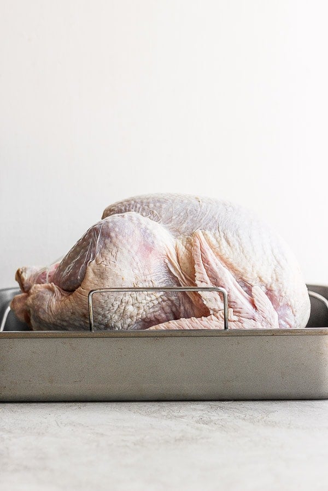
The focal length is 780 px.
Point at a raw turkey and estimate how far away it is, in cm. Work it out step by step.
Location: (168, 262)
Endpoints: (17, 279), (297, 264)
Size in pixels = sqrt((297 - 17)**2 + (279 - 264)**2) = 280 px
Real size ~ 35.7 cm
Distance = focal length * real size / size in pixels = 780 * 35.7 / 280 = 99.5 cm
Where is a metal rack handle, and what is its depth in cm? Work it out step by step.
Location: (160, 289)
Endpoints: (87, 298), (227, 296)
Size in pixels = sqrt((227 - 87)**2 + (298 - 296)**2) = 140 px
Real size ~ 16.7 cm
Distance = focal length * real size / size in pixels = 780 * 16.7 / 140 = 93.0 cm
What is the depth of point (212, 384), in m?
0.937
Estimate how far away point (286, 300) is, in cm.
99.4
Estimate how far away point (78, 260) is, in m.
0.994
